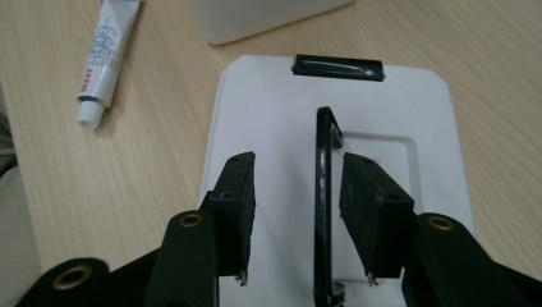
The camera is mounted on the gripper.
The camera is separated from the spot at pixel column 272, row 104 by 19.9 centimeters.
Of the two, the spot at pixel column 425, row 179 and the spot at pixel column 246, row 189, the farther is the spot at pixel column 425, row 179.
When the spot at pixel column 65, row 166 and the spot at pixel column 293, row 51 are compared by camera distance, the farther is the spot at pixel column 293, row 51.
In this image, the depth of the spot at pixel column 473, row 109 is roughly 23.7 centimeters.
The z-distance from the camera to the spot at pixel column 82, row 28 is 24.9 centimeters.
Measured in 3D, the distance from the spot at pixel column 473, row 109 to the spot at pixel column 272, row 104 is 17.7 centimeters.
The spot at pixel column 246, row 189 lies at a distance from the spot at pixel column 82, row 28 of about 26.4 centimeters.
